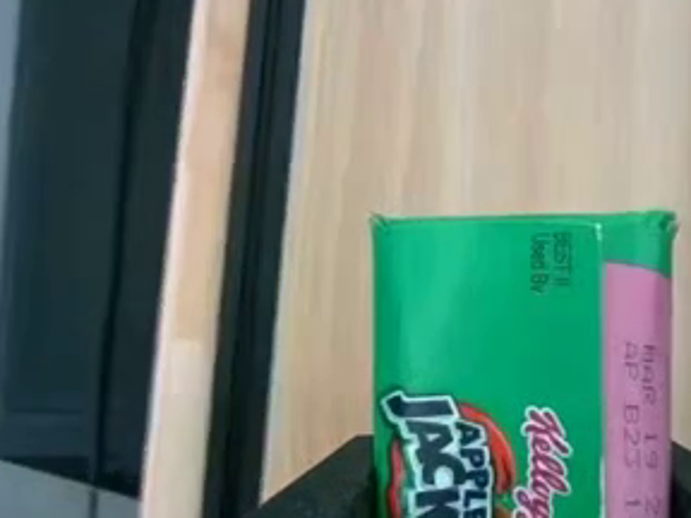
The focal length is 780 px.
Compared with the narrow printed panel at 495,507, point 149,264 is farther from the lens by 54.5cm.
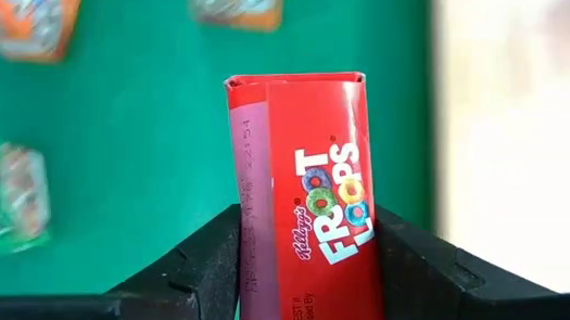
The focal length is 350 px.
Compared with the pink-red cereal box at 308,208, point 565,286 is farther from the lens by 15.0cm.
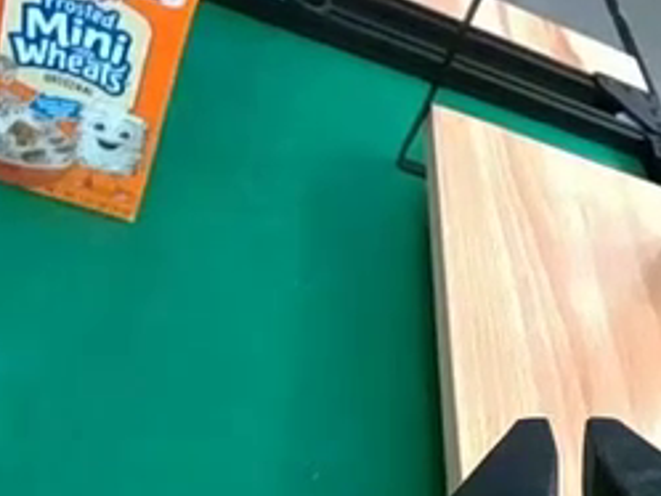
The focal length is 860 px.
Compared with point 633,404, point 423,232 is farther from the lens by 10.9cm.
